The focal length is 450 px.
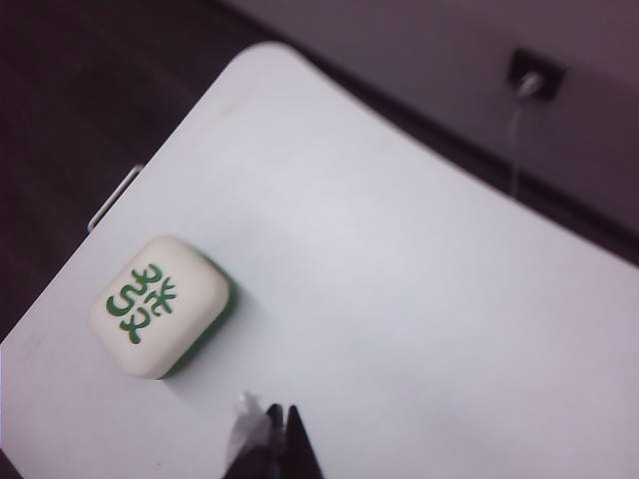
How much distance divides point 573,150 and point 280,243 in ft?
2.319

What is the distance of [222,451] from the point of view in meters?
0.375

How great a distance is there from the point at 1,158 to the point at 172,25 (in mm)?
695

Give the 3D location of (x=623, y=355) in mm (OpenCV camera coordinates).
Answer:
(220, 87, 336)

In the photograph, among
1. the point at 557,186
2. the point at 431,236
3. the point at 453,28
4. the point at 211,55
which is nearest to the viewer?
the point at 431,236

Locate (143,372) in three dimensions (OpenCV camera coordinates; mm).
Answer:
(-142, 105, 356)

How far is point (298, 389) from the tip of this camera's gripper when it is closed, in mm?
296

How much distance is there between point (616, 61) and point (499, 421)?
0.558 meters

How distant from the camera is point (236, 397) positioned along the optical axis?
386mm

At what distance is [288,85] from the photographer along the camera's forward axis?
18.44 inches

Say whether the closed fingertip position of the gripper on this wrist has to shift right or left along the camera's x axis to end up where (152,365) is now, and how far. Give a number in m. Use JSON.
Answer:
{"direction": "left", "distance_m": 0.126}

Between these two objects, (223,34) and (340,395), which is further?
(223,34)

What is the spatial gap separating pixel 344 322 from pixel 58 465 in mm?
283

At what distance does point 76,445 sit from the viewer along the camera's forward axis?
40.2 cm

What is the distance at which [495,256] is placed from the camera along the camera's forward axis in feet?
1.231

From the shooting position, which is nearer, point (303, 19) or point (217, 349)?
point (217, 349)

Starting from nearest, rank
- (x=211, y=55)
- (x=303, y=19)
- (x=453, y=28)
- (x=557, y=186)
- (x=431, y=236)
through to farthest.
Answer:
(x=431, y=236), (x=453, y=28), (x=557, y=186), (x=303, y=19), (x=211, y=55)

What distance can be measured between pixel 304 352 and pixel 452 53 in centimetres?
70.5

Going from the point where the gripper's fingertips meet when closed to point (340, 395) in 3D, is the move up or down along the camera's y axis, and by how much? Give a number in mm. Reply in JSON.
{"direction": "down", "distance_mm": 91}

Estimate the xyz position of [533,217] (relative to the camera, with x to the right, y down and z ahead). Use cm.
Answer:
(17.2, -1.7, 37.6)

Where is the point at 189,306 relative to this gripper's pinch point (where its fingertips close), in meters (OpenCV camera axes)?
(-0.097, 0.017, 0.260)

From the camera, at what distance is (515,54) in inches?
29.81

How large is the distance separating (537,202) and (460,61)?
1.365 feet

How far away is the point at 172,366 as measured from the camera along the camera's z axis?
1.332 feet

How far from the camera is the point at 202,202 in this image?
451 mm

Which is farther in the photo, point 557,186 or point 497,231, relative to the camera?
point 557,186

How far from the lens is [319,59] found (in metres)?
1.269
